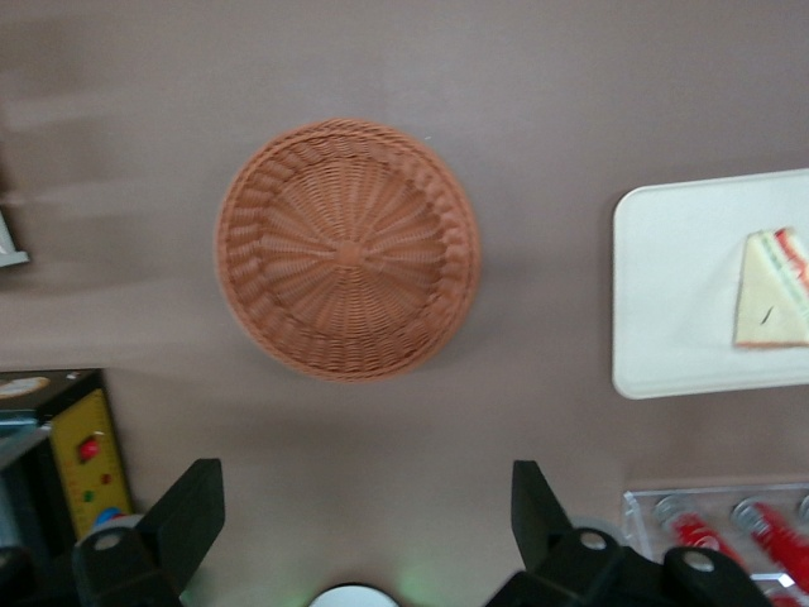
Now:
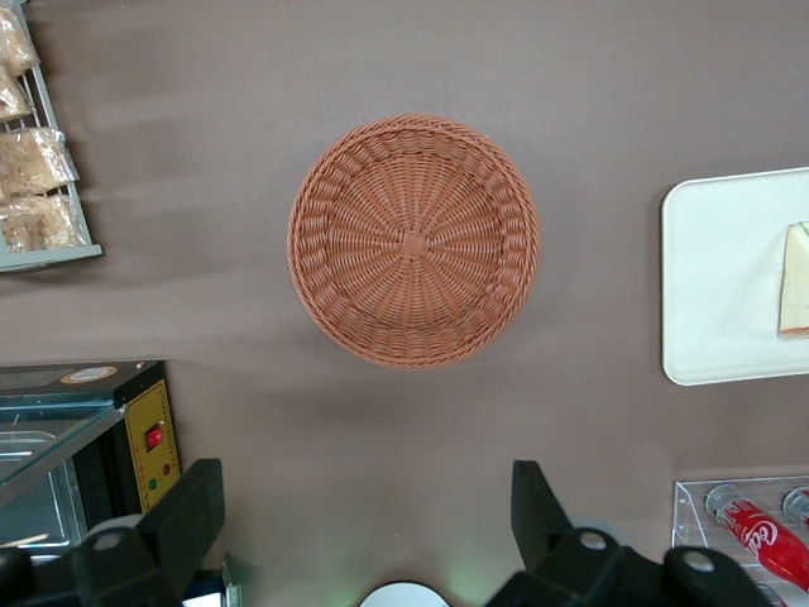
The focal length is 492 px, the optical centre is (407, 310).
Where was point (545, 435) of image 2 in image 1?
[492, 446]
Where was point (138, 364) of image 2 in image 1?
[71, 375]
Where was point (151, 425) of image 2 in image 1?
[84, 438]
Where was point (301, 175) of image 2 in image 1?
[227, 182]
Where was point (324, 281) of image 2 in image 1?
[258, 291]
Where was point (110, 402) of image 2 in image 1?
[32, 421]
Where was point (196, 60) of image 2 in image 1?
[114, 54]
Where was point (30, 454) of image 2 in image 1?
out of view
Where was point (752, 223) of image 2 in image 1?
[709, 231]
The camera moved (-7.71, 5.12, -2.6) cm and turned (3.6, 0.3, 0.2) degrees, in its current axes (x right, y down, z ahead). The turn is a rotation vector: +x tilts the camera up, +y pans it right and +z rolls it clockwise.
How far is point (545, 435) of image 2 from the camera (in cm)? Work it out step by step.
In image 1: (492, 446)
Lens distortion: small
With the camera's turn undone = (492, 446) rotated by (-3.6, -0.3, -0.2) degrees = (492, 479)
Shift in x = 492 - 545 = -53 px
Pixels from centre = 492 - 407 = 85 px
Depth = (focal length * move right - pixels from centre * move ahead) / shift = (492 * (-7.71) - 85 * (-2.6)) / (-53) = (-3793.32 - (-221)) / (-53) = -3572.32 / (-53) = 67.4 cm
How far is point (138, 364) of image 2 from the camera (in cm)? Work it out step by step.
In image 1: (71, 375)
Lens distortion: small
With the camera's turn undone = (71, 375) rotated by (-3.6, -0.3, -0.2) degrees = (64, 408)
Shift in x = 64 - 138 = -74 px
Pixels from centre = 64 - 407 = -343 px
Depth = (focal length * move right - pixels from centre * move ahead) / shift = (492 * (-7.71) - (-343) * (-2.6)) / (-74) = (-3793.32 - 891.8) / (-74) = -4685.12 / (-74) = 63.3 cm
